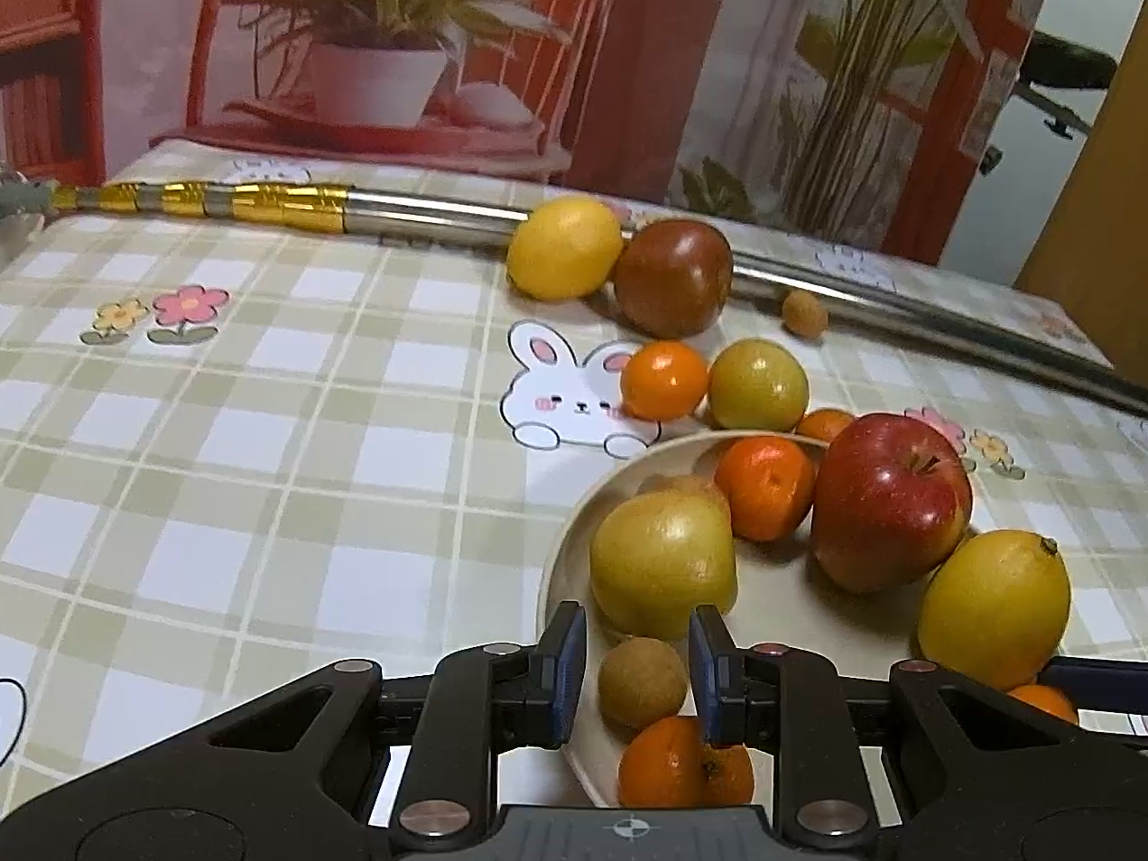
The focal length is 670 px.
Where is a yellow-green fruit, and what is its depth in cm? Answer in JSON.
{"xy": [663, 555], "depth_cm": 18.0}
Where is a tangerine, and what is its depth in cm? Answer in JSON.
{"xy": [763, 477], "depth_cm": 23.1}
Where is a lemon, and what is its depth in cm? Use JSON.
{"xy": [995, 607], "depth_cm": 18.9}
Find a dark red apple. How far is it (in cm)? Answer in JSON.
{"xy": [894, 494], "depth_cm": 20.8}
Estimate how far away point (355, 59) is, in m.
0.535
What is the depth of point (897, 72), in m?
0.625
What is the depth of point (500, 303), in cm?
33.8
